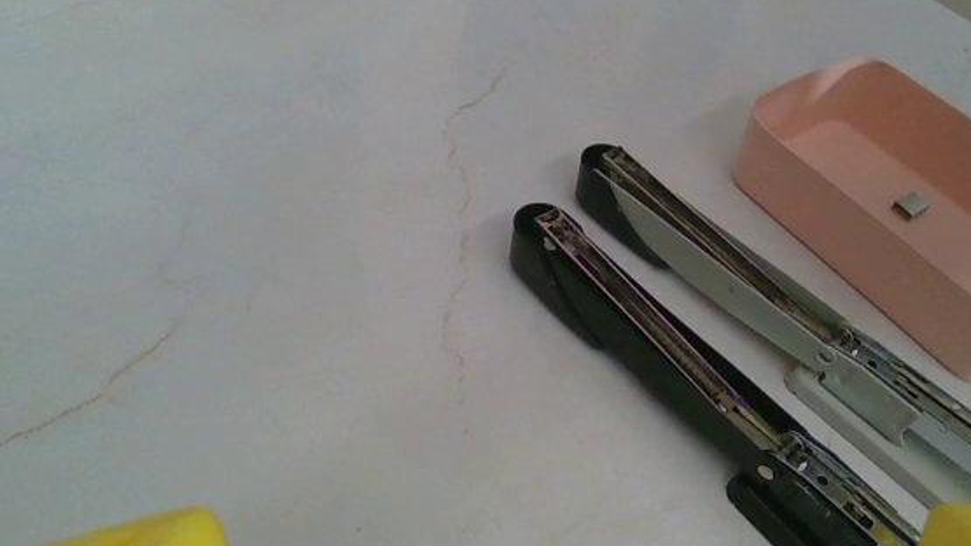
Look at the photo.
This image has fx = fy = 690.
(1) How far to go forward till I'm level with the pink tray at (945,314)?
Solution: 20.2 cm
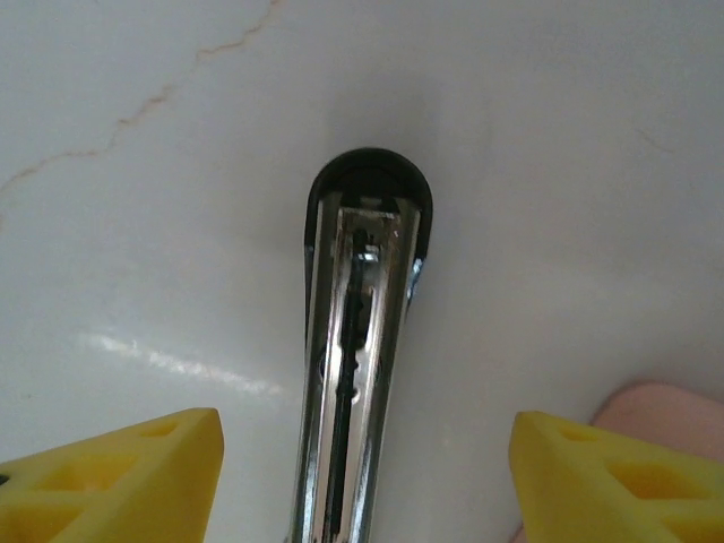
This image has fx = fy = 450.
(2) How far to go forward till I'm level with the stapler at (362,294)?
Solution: 1.9 cm
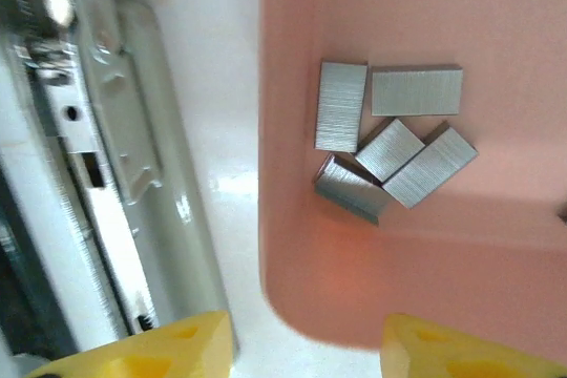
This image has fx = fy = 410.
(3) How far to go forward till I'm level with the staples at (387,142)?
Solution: 4.2 cm
